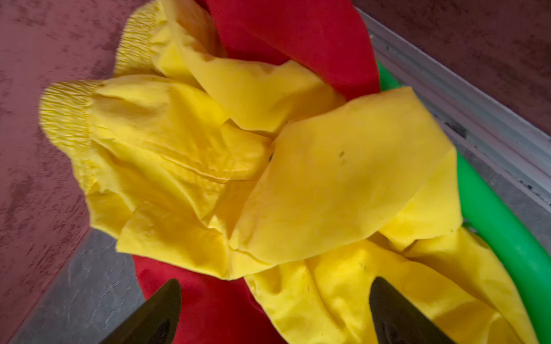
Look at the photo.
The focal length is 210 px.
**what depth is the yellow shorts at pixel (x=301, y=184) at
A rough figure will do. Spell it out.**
Thirteen centimetres

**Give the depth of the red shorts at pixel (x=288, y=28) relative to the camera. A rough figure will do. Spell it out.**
Thirteen centimetres

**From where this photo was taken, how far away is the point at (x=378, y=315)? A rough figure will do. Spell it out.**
Nine centimetres

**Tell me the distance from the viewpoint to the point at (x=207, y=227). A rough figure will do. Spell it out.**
Twenty centimetres

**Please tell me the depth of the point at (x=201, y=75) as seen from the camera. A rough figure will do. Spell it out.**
Seventeen centimetres

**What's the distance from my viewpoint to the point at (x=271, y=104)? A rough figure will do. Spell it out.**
Seventeen centimetres

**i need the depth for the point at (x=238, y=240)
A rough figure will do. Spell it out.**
Fourteen centimetres

